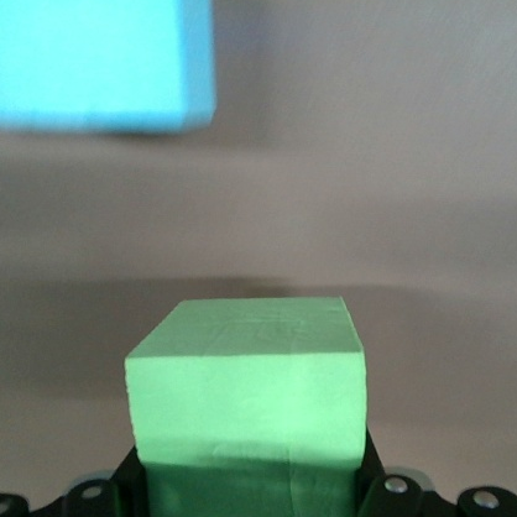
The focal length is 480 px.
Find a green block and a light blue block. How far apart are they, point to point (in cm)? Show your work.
Green block: pixel (246, 390), depth ≈ 11.4 cm
Light blue block: pixel (87, 47), depth ≈ 13.6 cm
Offset across the image ≈ 10.4 cm
Depth offset = 13.6 - 11.4 = 2.2 cm
Straight-line distance = √(offset across the image² + depth offset²) = √(10.4² + 2.2²) = 10.6 cm
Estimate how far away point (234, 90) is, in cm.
19.7
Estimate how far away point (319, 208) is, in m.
0.21
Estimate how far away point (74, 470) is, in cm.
25.4
